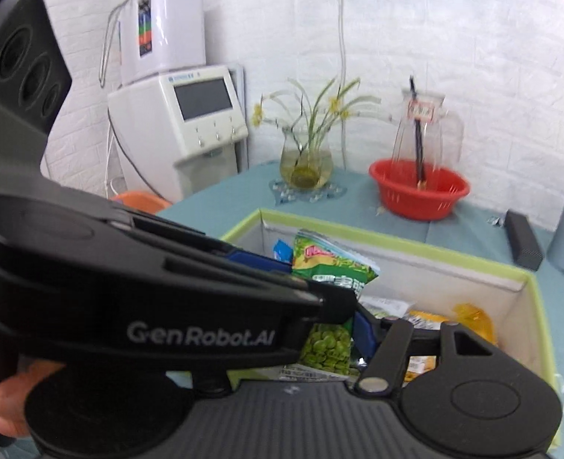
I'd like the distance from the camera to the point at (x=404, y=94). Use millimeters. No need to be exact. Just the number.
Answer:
406
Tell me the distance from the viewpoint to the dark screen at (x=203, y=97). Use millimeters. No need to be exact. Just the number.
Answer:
616
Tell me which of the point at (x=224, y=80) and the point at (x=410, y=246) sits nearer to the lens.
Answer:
point at (x=410, y=246)
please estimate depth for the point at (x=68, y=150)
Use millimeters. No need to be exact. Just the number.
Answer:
737
